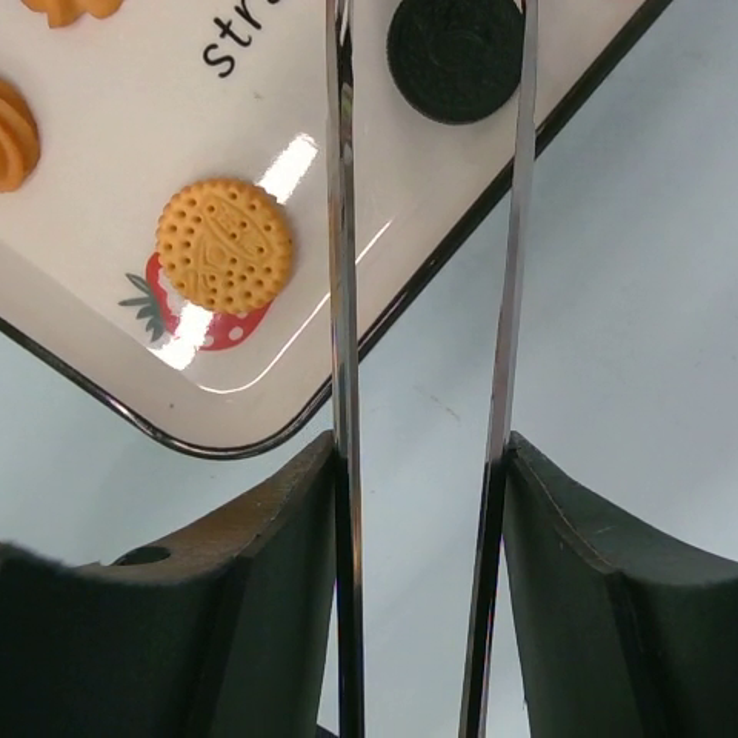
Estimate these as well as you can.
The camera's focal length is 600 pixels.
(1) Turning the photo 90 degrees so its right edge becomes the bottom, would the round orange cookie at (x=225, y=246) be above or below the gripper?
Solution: above
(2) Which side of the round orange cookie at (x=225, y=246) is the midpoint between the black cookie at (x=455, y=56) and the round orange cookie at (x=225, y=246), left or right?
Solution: right
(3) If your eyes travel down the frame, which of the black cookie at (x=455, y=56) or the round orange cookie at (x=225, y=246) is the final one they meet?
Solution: the round orange cookie
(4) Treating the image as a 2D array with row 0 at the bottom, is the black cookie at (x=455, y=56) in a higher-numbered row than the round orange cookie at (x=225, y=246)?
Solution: yes
